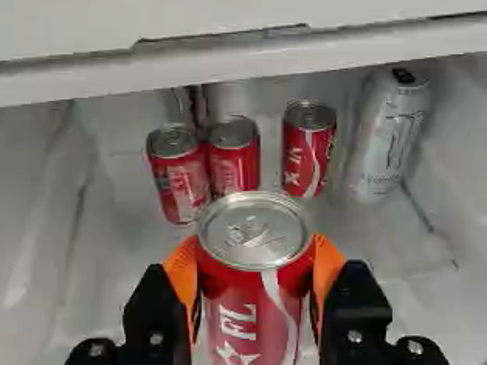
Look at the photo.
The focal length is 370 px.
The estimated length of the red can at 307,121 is 108 mm.
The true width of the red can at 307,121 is 53 mm.
